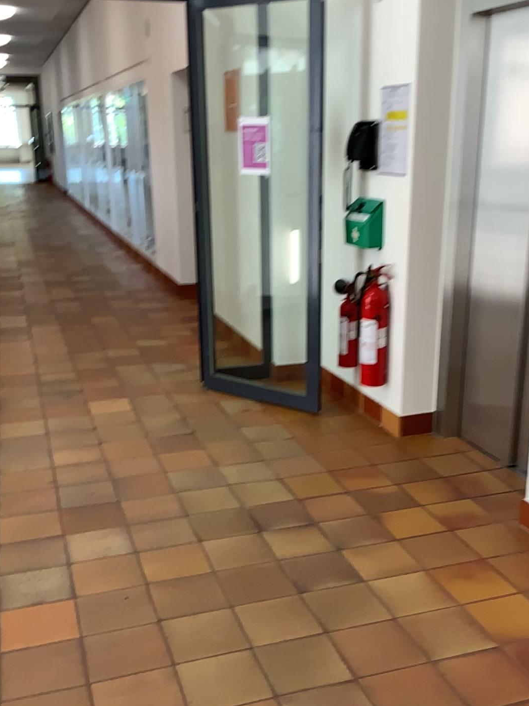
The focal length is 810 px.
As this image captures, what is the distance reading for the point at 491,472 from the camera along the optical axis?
3849mm

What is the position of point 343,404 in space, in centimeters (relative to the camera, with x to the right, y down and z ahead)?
(47, 30, 473)

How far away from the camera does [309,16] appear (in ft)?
13.8

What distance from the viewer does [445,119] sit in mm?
3963

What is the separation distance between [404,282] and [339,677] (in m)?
2.29

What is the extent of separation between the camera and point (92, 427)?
4.42 metres

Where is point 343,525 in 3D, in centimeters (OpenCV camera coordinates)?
(33, 72, 331)

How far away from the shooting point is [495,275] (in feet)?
13.0

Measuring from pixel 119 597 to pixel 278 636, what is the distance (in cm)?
60

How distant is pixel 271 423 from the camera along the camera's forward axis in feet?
14.7

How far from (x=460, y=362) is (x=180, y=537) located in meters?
1.83

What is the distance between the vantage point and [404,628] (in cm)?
260

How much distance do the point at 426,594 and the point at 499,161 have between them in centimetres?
215

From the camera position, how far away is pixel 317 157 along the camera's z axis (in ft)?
14.2

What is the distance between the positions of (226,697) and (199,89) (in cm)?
362

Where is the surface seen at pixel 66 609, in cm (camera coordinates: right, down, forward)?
(-67, 87, 273)

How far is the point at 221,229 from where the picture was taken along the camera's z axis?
495cm

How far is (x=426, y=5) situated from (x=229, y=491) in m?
2.43
